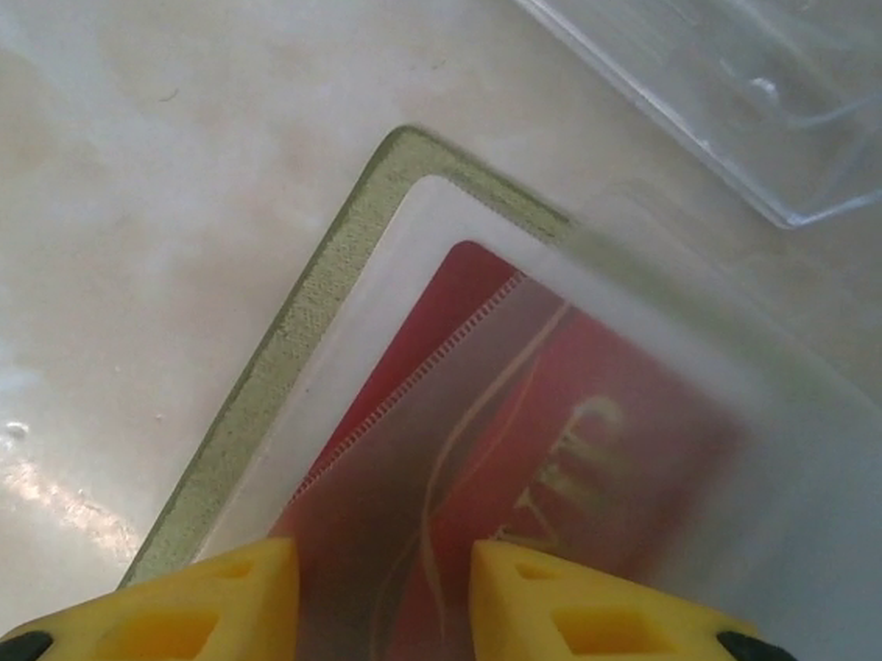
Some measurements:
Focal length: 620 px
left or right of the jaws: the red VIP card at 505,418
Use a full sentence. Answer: The red VIP card at 505,418 lies to the gripper's right.
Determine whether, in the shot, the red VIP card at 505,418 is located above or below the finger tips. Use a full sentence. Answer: The red VIP card at 505,418 appears above the finger tips in the shot.
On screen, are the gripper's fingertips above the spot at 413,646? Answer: Yes.
